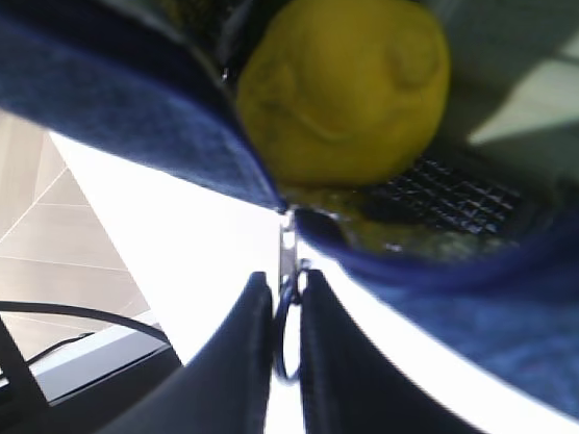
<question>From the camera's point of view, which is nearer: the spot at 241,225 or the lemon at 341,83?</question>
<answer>lemon at 341,83</answer>
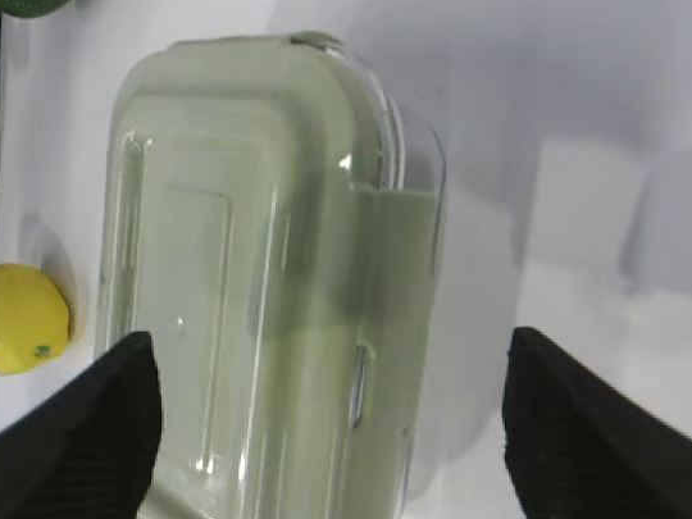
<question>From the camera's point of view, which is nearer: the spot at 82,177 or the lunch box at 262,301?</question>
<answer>lunch box at 262,301</answer>
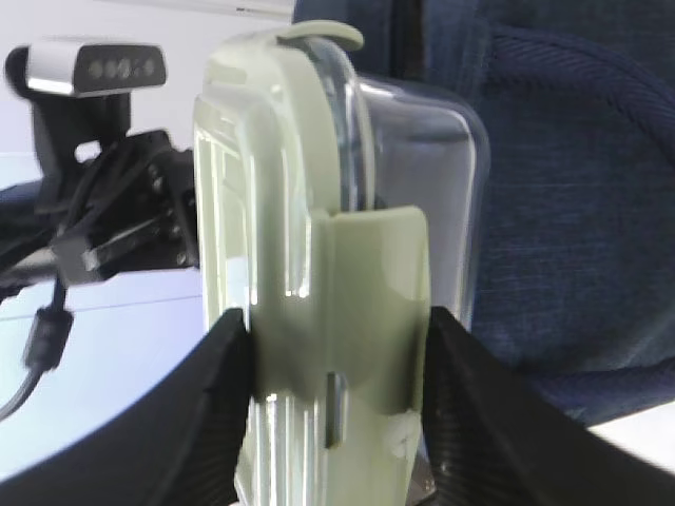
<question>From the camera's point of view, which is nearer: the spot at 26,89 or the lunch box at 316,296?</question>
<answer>lunch box at 316,296</answer>
